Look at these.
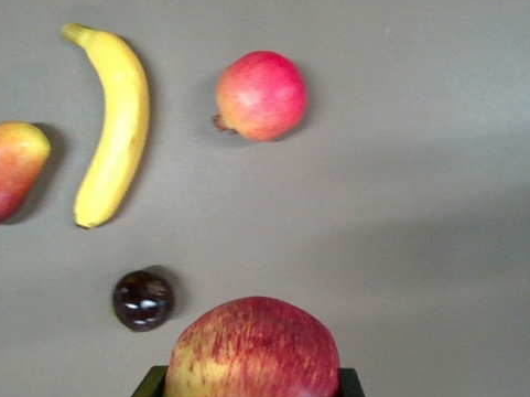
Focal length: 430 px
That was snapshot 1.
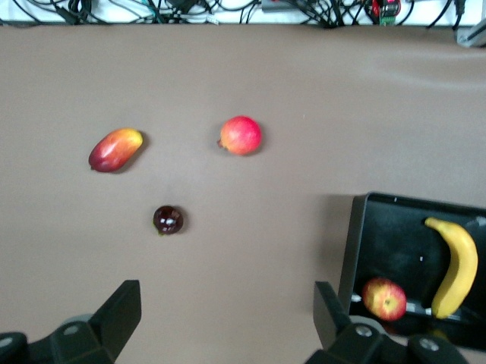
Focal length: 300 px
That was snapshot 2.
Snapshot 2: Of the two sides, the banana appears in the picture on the right.
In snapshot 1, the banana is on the left.
